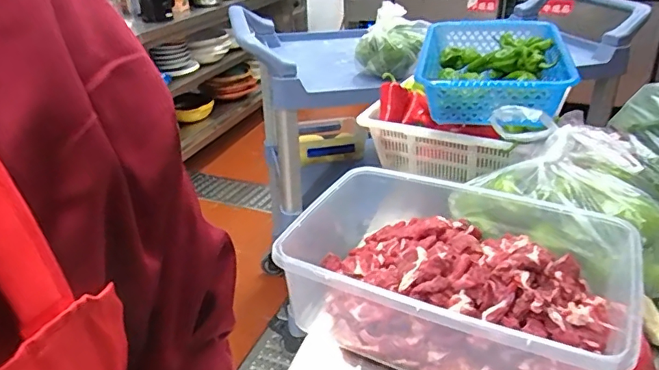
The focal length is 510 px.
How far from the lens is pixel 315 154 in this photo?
1.493 meters

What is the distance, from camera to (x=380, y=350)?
1.707ft

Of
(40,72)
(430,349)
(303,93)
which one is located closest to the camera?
(40,72)

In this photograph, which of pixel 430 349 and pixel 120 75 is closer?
pixel 120 75

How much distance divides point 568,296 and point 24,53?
544mm

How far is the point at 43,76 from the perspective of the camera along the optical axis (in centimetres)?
17.8

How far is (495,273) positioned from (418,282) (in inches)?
3.12

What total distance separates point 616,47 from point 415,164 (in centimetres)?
75.4

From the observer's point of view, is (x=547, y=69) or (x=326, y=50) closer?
(x=547, y=69)

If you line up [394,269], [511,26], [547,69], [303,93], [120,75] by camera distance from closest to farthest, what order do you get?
1. [120,75]
2. [394,269]
3. [547,69]
4. [511,26]
5. [303,93]

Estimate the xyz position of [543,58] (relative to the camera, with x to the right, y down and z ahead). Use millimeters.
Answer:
(326, -193, 786)

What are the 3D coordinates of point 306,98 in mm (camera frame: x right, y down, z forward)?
(-47, -180, 1058)

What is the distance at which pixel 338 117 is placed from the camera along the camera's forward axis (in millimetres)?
1618

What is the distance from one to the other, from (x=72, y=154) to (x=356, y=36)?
1.283m

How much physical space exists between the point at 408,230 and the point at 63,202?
1.550 ft

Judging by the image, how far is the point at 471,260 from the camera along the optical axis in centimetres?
53.7

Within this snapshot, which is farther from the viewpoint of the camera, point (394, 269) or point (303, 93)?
point (303, 93)

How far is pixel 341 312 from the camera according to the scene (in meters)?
0.562

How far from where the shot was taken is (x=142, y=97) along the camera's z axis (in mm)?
226

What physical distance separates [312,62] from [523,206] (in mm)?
969

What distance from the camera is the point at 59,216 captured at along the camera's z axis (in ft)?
0.573

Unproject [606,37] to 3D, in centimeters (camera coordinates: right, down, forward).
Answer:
(69.9, -37.1, 130.1)

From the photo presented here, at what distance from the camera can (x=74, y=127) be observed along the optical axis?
179 mm
